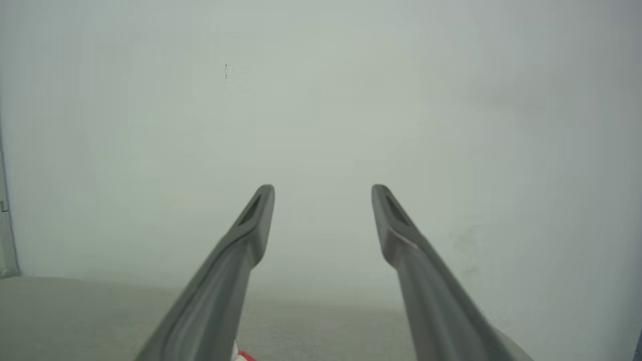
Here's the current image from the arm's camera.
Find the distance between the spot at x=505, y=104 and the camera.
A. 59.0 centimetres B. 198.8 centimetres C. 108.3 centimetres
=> A
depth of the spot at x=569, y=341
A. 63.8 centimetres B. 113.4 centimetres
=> A
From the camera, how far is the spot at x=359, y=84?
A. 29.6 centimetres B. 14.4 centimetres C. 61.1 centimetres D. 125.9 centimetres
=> C
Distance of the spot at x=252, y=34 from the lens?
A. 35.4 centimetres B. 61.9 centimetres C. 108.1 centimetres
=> B
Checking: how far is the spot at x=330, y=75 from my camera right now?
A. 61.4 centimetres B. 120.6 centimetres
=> A
